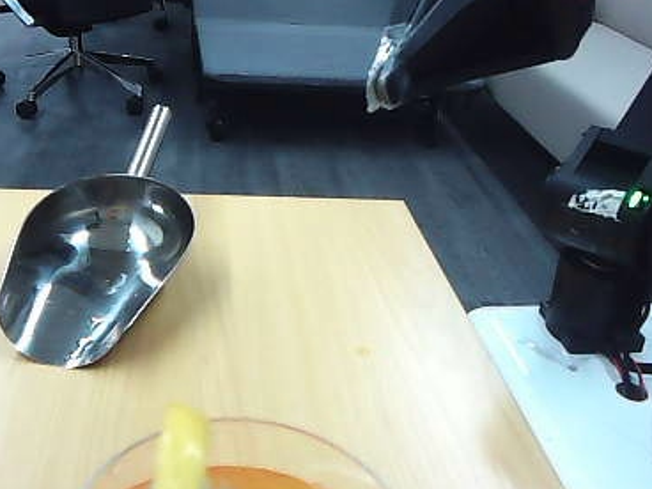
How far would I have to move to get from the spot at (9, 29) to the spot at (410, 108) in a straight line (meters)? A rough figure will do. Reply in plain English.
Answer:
roughly 2.1 m
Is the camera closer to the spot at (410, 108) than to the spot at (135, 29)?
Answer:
yes
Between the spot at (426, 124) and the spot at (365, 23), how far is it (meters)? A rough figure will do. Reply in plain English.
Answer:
Around 0.8 m.
